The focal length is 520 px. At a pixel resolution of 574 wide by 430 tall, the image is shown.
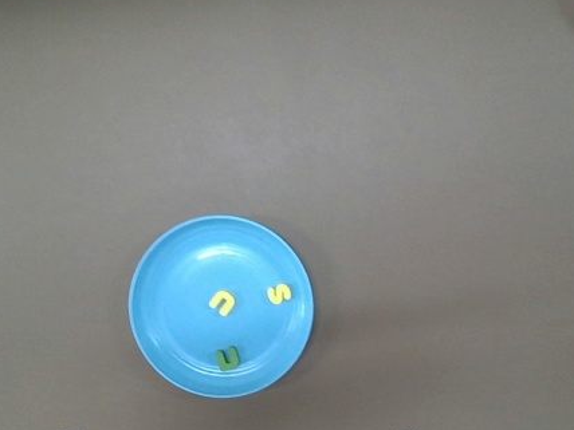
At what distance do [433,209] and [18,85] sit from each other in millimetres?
478

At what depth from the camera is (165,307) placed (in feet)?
1.85

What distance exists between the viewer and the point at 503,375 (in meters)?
0.57

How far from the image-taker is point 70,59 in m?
0.57

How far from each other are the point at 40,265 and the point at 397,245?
39.8 centimetres

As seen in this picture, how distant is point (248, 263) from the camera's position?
0.57m

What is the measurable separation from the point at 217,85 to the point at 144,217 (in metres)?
0.17

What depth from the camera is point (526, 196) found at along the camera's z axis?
57.4 cm

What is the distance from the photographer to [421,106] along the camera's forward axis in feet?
1.89

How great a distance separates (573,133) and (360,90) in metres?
0.24

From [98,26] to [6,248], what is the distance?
0.27m

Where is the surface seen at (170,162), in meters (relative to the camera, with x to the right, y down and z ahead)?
(-0.128, -0.057, 0.573)

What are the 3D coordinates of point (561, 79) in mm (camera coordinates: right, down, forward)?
(296, -146, 575)

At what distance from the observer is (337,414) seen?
572mm

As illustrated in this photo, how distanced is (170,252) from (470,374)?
1.174 ft

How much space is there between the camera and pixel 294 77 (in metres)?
0.57

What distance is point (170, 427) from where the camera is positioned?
0.57 m

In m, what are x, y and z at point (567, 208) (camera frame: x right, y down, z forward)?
(0.307, -0.007, 0.574)
